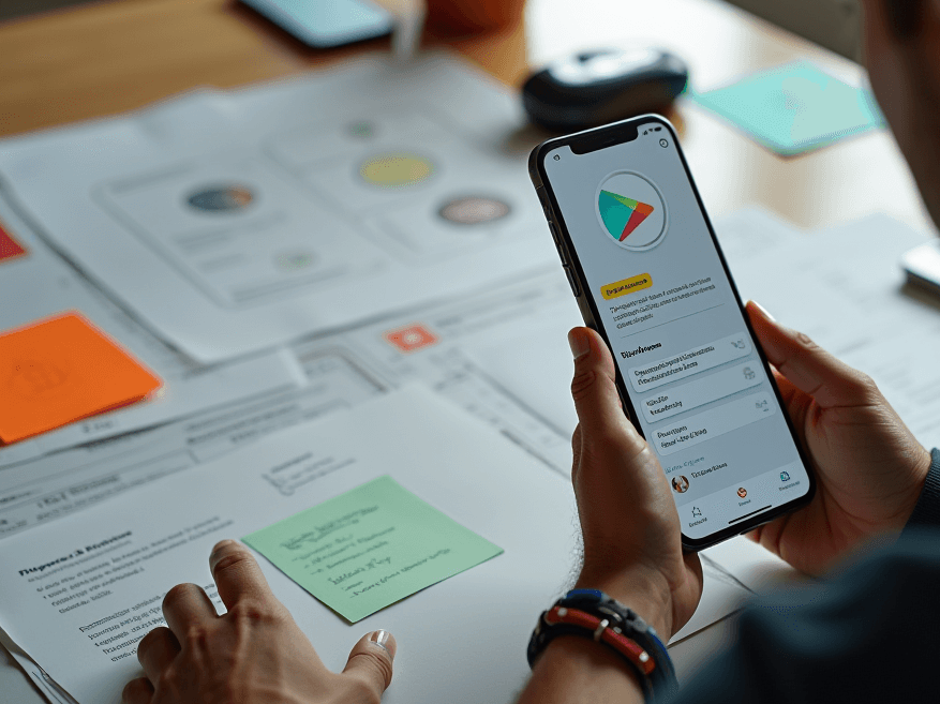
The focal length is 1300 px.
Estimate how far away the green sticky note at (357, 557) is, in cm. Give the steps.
Edges: (243, 537), (503, 550)
Physical span ≈ 15.1 cm
Span in pixels = √((503 - 243)² + (550 - 537)²) = 260 px
Depth = focal length · physical span / span in pixels = 1300 · 15.1 / 260 = 75.5 cm
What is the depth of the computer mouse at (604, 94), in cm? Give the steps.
Edges: (523, 105), (685, 66)
Physical span ≈ 16.0 cm
Span in pixels = √((685 - 523)² + (105 - 66)²) = 167 px
Depth = focal length · physical span / span in pixels = 1300 · 16.0 / 167 = 124.6 cm
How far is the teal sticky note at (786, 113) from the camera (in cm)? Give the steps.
Edges: (691, 96), (882, 124)
Physical span ≈ 19.7 cm
Span in pixels = √((882 - 691)² + (124 - 96)²) = 193 px
Depth = focal length · physical span / span in pixels = 1300 · 19.7 / 193 = 132.7 cm
